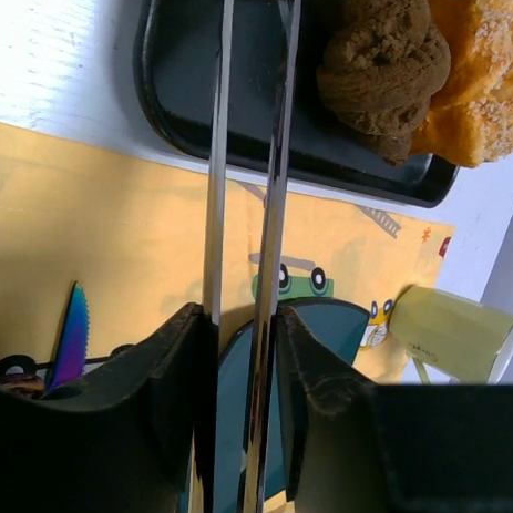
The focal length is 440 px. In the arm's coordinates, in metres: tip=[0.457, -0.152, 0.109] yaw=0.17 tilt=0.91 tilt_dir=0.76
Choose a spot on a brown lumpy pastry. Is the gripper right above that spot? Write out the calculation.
Brown lumpy pastry: pixel (387, 59)
Where the gripper would land: (108, 248)
Offset right in the picture ≈ 0.142 m
Offset up in the picture ≈ 0.081 m
Picture right, in the arm's axes = (cos(yaw), sin(yaw)) = (cos(0.17), sin(0.17)) = (0.986, 0.169)
Picture up, in the arm's axes = (-sin(yaw), cos(yaw)) = (-0.169, 0.986)
Move = offset right × picture right + offset up × picture up = 0.142 × (0.986, 0.169) + 0.081 × (-0.169, 0.986) = (0.126, 0.104) m
New position = tip + move = (0.457, -0.152) + (0.126, 0.104) = (0.583, -0.048) m
Distance to move = √(0.126² + 0.104²) = 0.163 m
Lined up (within 0.02 m)? 0.163 ≥ 0.02, so no
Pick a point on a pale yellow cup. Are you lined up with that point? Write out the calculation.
Pale yellow cup: pixel (448, 332)
Where the gripper would land: (108, 248)
Offset right in the picture ≈ 0.299 m
Offset up in the picture ≈ -0.160 m
Picture right, in the arm's axes = (cos(yaw), sin(yaw)) = (cos(0.17), sin(0.17)) = (0.986, 0.169)
Picture up, in the arm's axes = (-sin(yaw), cos(yaw)) = (-0.169, 0.986)
Move = offset right × picture right + offset up × picture up = 0.299 × (0.986, 0.169) + (-0.160) × (-0.169, 0.986) = (0.322, -0.107) m
New position = tip + move = (0.457, -0.152) + (0.322, -0.107) = (0.779, -0.259) m
Distance to move = √(0.322² + (-0.107)²) = 0.339 m
Lined up (within 0.02 m)? 0.339 ≥ 0.02, so no
